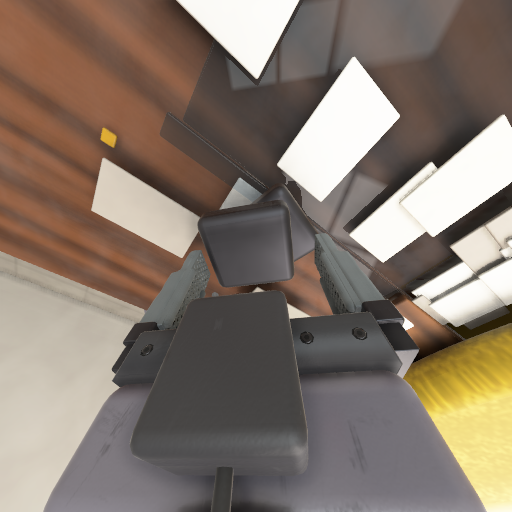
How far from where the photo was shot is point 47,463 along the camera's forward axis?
2.938ft

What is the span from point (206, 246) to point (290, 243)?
7.0 cm

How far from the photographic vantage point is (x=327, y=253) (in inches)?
4.76

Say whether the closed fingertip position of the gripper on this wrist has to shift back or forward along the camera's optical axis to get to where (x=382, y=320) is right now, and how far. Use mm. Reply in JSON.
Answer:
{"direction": "back", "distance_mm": 85}

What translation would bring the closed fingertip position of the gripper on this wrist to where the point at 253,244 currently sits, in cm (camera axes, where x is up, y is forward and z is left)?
(0.9, -1.1, 0.4)

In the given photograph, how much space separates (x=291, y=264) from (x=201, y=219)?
84mm

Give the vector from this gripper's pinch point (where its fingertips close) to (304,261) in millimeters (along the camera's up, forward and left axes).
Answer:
(-7, 77, -61)

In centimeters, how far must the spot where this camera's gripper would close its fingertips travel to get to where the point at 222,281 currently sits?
4.4

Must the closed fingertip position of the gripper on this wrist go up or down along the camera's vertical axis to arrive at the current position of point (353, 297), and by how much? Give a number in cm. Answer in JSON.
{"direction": "down", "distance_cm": 2.0}

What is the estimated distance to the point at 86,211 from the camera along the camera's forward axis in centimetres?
20.4

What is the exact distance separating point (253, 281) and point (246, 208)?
0.07 meters

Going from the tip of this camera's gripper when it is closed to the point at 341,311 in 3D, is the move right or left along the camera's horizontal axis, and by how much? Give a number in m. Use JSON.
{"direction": "right", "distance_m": 0.046}

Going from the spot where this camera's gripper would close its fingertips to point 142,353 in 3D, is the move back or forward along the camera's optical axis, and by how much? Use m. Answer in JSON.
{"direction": "back", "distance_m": 0.089}

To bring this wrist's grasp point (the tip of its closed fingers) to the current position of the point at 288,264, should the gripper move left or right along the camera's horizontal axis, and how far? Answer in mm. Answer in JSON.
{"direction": "right", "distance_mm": 26}

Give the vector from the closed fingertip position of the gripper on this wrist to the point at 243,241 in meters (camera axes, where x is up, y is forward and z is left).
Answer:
(0.012, -0.012, 0.012)

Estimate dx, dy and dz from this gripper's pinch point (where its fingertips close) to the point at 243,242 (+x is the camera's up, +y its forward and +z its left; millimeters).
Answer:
(11, -12, 12)

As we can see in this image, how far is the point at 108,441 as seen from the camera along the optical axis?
48 mm

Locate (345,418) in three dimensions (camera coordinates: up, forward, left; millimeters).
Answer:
(-40, 44, -22)

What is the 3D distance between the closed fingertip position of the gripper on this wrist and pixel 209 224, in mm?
49

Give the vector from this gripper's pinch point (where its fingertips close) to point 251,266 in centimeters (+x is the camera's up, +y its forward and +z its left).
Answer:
(-0.9, 0.2, 0.6)
